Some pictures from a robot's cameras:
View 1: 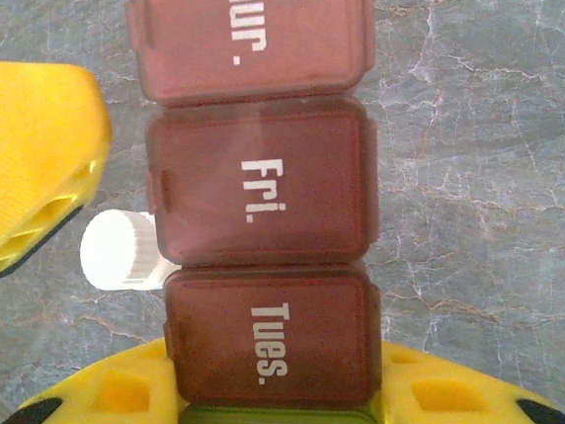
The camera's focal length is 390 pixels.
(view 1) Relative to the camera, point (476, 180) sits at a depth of 7.9 inches.
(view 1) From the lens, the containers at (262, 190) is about 2.6 inches away.
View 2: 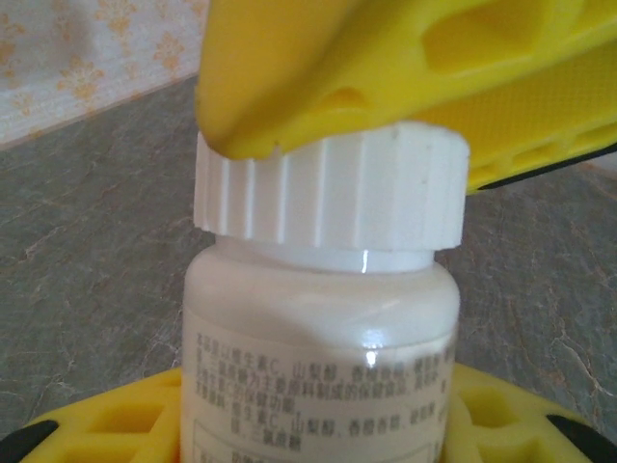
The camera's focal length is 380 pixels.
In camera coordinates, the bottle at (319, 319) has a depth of 2.1 inches.
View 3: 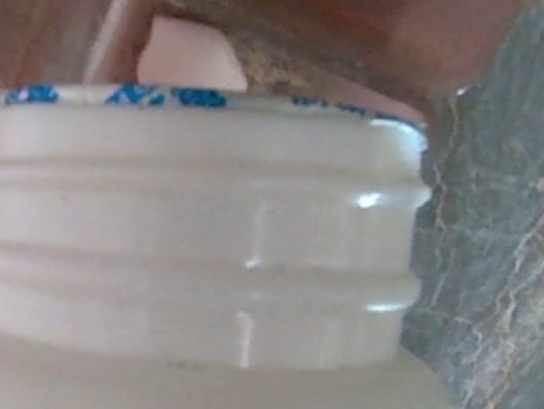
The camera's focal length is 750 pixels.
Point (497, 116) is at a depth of 4.1 inches.
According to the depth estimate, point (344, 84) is 3.4 inches from the camera.
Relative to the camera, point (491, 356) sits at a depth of 4.6 inches.
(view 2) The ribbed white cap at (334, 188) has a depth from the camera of 2.1 inches.
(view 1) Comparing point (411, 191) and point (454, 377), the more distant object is point (411, 191).
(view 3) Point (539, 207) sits 4.3 inches from the camera.
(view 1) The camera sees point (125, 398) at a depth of 2.8 inches.
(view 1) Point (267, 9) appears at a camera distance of 2.4 inches.
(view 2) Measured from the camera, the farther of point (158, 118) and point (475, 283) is point (158, 118).
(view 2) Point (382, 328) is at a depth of 2.1 inches.
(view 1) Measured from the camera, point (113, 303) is 12.0 inches away.
